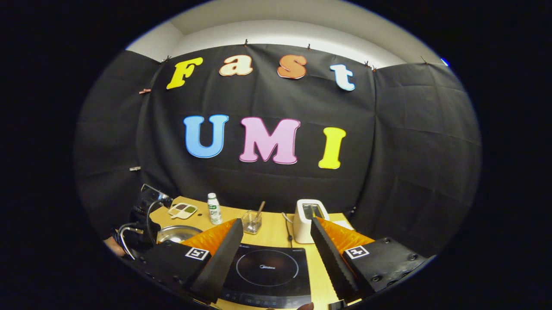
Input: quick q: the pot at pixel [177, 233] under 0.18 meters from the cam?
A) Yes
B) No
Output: B
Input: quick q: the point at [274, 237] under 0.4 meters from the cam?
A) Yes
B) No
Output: B
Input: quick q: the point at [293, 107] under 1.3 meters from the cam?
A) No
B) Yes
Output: B
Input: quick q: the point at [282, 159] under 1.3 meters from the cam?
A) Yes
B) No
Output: A
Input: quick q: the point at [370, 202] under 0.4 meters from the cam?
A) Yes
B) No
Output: B
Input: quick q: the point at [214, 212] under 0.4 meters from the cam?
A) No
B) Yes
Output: A
